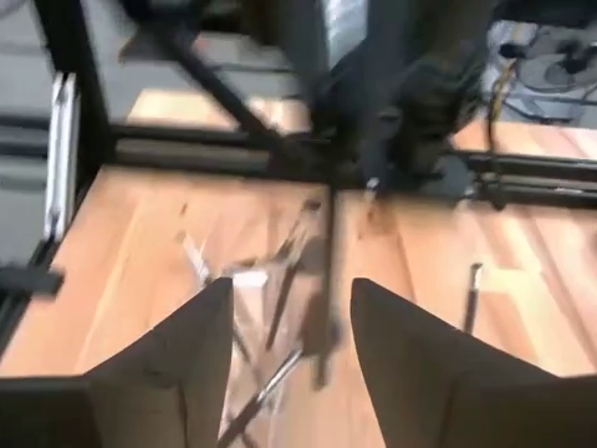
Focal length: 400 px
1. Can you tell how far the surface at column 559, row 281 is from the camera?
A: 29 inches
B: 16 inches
B
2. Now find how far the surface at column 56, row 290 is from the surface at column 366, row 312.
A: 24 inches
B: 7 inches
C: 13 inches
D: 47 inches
C
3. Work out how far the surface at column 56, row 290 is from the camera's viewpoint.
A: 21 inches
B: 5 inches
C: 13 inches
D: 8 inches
C
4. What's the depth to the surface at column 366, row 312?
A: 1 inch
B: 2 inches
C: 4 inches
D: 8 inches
C
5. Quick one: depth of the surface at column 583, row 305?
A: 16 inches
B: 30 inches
A
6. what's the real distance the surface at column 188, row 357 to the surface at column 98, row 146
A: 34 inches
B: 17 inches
B
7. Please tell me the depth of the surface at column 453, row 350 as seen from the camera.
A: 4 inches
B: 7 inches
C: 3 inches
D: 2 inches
C
